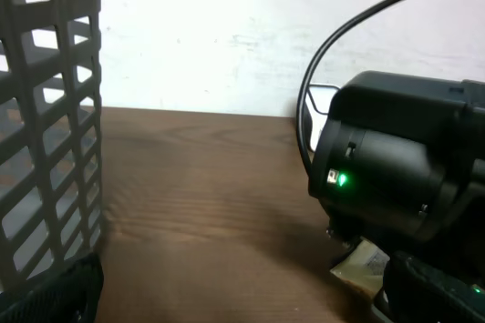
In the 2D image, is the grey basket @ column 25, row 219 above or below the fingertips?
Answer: Above.
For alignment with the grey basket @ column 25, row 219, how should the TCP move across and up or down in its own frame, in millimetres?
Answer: Left: 112 millimeters, down: 21 millimeters.
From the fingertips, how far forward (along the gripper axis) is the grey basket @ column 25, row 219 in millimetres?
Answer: 53 millimeters.
